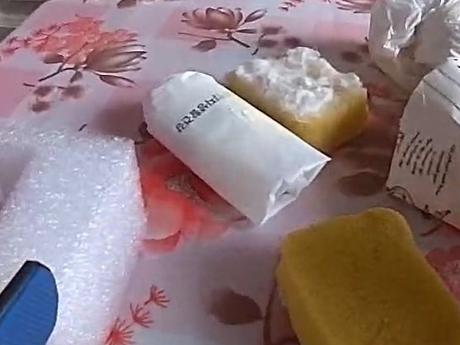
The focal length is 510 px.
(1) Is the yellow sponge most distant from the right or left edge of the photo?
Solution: left
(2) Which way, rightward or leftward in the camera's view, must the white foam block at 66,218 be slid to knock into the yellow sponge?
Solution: rightward
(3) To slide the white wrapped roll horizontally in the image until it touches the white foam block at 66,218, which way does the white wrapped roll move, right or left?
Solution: left
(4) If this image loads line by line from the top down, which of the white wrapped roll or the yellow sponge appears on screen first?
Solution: the white wrapped roll
